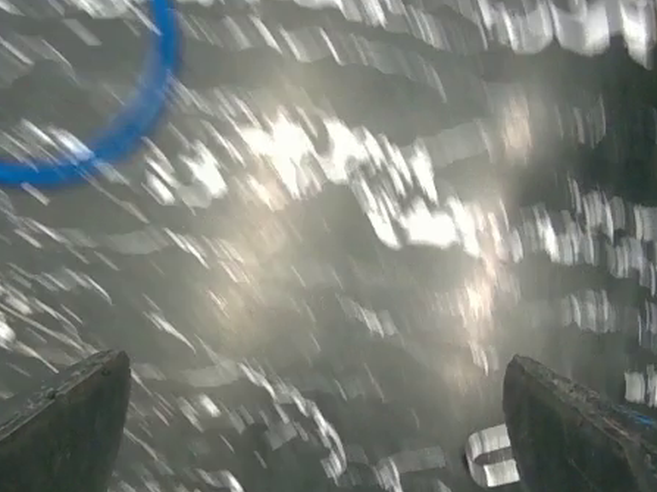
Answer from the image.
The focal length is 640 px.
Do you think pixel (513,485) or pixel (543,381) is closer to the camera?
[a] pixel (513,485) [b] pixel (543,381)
[b]
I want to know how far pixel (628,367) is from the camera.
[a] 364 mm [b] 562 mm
[a]
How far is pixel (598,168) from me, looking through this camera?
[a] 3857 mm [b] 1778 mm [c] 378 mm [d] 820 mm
[c]
